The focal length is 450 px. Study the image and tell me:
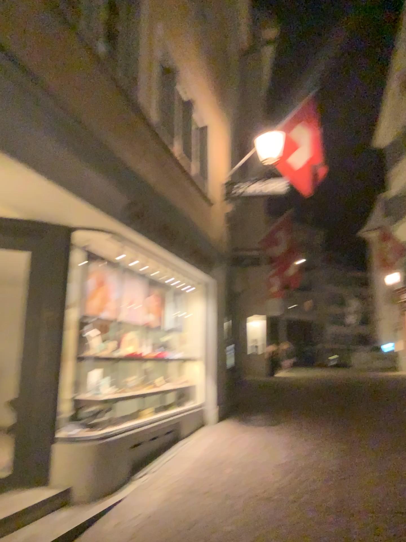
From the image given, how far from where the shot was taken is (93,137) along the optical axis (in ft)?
13.7

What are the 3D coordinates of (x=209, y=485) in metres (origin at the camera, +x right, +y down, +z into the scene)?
(0.07, 2.14, 4.39)

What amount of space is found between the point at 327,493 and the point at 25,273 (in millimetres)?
3468

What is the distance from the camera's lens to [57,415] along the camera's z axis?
4055 mm

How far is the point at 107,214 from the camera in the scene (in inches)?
171

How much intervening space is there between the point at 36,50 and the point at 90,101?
2.78 ft

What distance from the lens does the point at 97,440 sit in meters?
4.26

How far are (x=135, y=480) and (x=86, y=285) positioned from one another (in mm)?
2052

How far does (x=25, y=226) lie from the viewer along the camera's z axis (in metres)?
4.19

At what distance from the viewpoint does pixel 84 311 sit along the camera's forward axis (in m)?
4.80

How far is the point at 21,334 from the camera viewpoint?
406 centimetres

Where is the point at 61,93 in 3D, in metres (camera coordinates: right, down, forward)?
(-1.14, -1.40, 3.67)

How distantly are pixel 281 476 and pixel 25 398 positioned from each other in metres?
2.65

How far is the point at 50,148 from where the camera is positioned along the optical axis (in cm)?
347

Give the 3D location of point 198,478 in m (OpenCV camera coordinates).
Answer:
(-0.03, 2.16, 4.57)

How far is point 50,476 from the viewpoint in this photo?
387 centimetres
